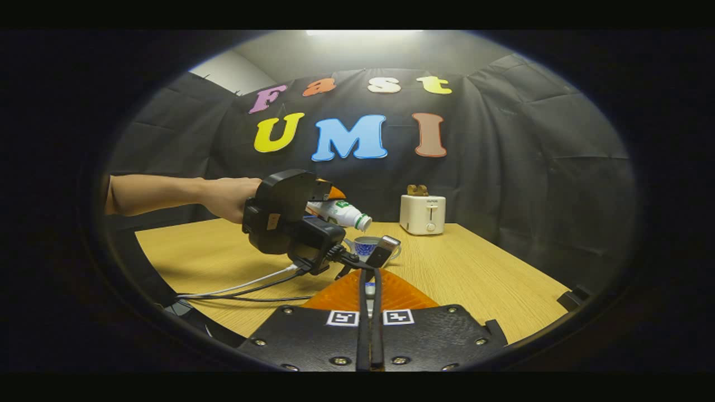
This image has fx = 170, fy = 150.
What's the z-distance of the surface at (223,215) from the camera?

18.0 cm

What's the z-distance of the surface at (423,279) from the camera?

27.1 cm

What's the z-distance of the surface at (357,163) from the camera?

74.7 cm

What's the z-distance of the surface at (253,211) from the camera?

15.2 cm

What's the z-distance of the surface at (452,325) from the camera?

4.8 cm

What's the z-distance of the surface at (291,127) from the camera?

73.1 cm

